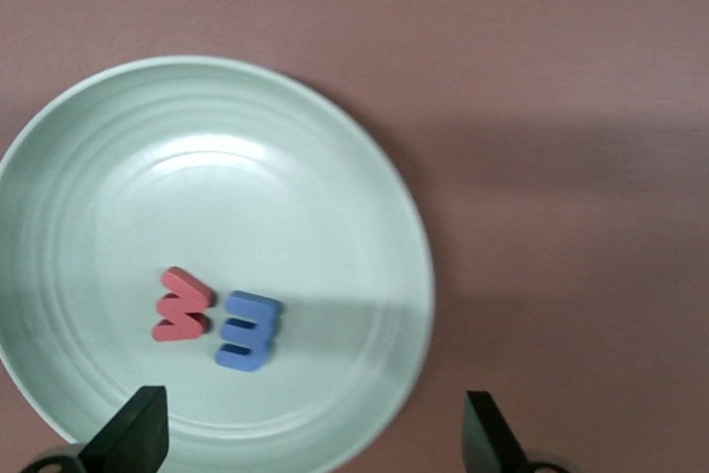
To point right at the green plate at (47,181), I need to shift 12.4 centimeters to the left and 7.6 centimeters up.
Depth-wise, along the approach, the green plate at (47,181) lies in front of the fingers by 6.5 centimeters.
